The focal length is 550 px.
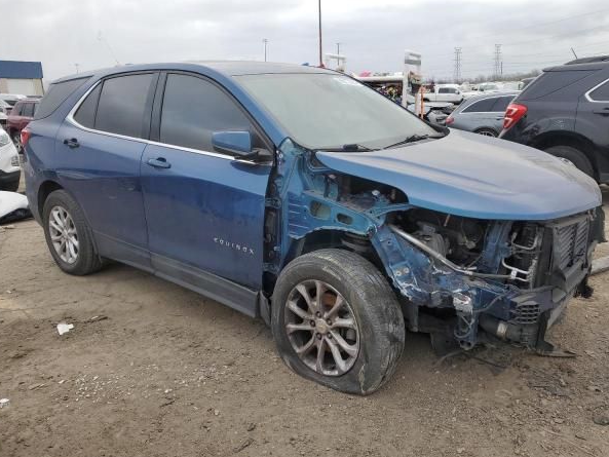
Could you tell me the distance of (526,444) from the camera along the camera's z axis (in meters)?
2.56

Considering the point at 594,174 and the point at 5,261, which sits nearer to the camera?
the point at 5,261

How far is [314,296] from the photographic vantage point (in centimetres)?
303

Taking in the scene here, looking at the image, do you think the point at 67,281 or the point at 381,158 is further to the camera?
the point at 67,281

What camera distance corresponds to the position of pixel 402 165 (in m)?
2.85

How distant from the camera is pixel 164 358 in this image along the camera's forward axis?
344cm

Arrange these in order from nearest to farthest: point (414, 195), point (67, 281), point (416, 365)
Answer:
point (414, 195) → point (416, 365) → point (67, 281)

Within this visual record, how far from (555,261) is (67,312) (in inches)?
135

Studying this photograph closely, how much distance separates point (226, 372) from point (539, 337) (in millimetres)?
1753

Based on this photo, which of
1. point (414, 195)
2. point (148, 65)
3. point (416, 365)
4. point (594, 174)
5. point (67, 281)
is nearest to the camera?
point (414, 195)

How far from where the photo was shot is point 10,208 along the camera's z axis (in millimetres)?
7221

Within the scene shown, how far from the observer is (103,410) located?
9.58 feet

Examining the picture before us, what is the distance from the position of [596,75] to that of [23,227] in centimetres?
758

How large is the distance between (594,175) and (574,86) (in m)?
1.19

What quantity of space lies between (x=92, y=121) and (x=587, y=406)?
398cm

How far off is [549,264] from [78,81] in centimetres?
404

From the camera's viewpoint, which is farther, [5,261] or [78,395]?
[5,261]

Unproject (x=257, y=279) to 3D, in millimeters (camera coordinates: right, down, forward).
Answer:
(-284, 309, 3300)

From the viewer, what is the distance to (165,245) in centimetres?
382

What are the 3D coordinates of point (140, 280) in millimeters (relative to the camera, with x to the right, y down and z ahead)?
(-1435, 458, 4806)

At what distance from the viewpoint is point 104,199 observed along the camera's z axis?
4.23m

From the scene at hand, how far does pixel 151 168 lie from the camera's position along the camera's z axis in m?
3.73

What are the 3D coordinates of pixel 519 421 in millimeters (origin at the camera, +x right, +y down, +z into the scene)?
(1074, 966, 2722)
